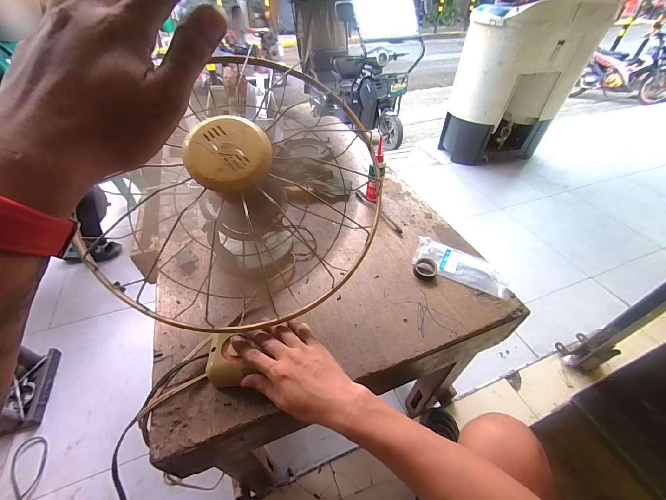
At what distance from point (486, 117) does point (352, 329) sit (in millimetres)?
2163

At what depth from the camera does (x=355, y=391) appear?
34.5 cm

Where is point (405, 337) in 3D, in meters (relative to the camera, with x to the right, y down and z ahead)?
(0.121, 0.145, 0.476)

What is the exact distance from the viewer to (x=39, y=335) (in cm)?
113.5

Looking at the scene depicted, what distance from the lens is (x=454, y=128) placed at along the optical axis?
87.22 inches

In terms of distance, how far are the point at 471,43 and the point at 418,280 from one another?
2023mm

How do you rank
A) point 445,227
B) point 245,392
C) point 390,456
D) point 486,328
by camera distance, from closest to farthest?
1. point 390,456
2. point 245,392
3. point 486,328
4. point 445,227

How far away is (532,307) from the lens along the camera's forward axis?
1.380 meters

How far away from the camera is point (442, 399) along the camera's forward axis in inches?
35.39

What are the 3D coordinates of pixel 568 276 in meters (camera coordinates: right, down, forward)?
(1.245, 0.141, 1.508)

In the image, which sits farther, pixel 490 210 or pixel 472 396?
pixel 490 210

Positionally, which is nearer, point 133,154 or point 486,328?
point 133,154

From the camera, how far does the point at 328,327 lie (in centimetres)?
49.0

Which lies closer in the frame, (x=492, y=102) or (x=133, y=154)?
(x=133, y=154)

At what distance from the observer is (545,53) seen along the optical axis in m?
1.784

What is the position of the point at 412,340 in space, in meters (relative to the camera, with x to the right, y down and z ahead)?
(0.131, 0.150, 0.472)

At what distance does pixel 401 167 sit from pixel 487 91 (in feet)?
2.485

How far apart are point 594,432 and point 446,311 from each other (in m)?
0.361

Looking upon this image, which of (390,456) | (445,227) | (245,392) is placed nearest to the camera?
(390,456)

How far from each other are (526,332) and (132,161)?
1.542 metres

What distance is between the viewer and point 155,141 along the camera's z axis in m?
0.176

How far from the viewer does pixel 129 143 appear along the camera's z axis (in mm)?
166

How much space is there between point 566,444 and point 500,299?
0.358 metres
